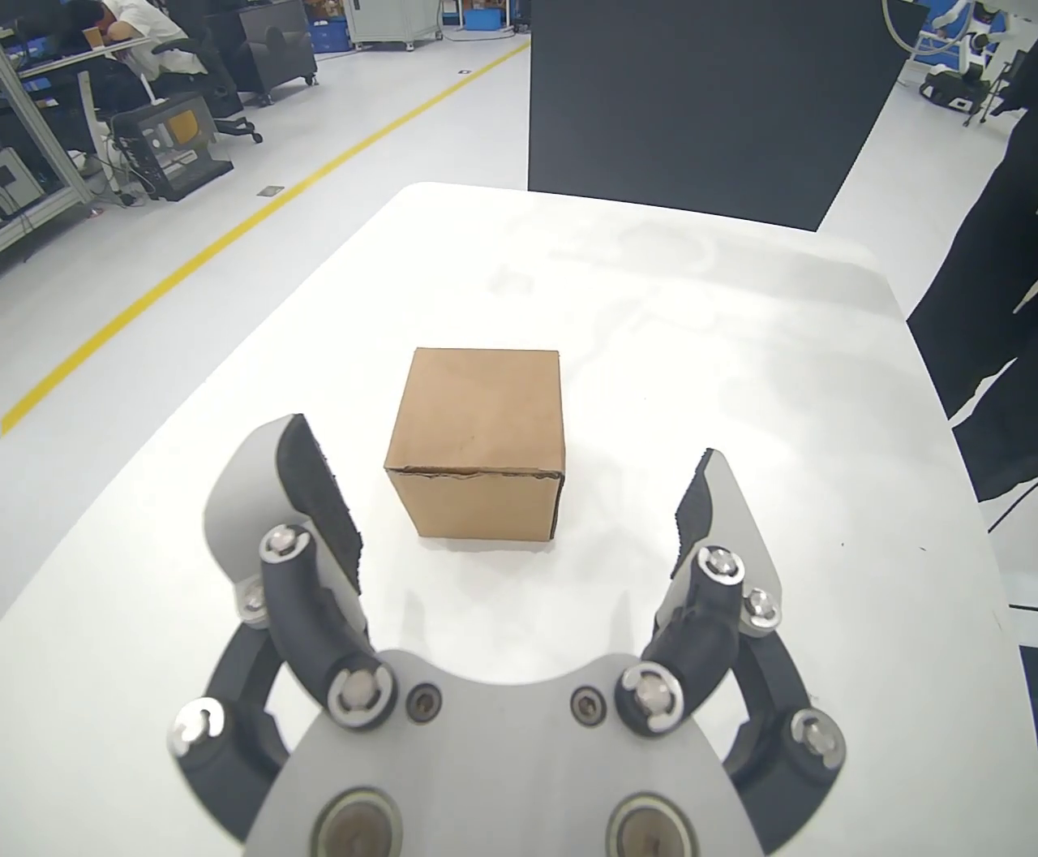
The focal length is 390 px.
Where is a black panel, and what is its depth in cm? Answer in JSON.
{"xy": [697, 106], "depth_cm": 77.9}
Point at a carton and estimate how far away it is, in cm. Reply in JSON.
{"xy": [478, 442], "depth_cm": 18.1}
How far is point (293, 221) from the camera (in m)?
1.857
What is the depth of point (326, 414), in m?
0.302
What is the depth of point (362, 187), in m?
2.054
